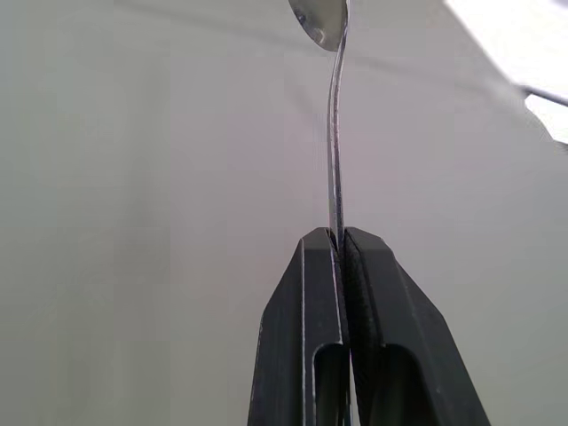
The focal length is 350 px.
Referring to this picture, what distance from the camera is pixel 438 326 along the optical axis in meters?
0.06

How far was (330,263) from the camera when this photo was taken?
74 millimetres

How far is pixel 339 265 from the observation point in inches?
3.01

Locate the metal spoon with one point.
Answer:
(335, 133)

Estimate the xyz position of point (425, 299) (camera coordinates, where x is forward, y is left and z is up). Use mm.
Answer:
(66, -27, -16)

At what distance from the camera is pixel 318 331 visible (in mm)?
60

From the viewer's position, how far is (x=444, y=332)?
61 mm

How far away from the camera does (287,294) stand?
6.8 centimetres

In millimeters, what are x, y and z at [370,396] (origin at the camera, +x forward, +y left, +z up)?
(62, -16, -33)

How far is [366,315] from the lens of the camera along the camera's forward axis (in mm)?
63

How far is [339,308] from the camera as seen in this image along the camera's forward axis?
0.209 feet
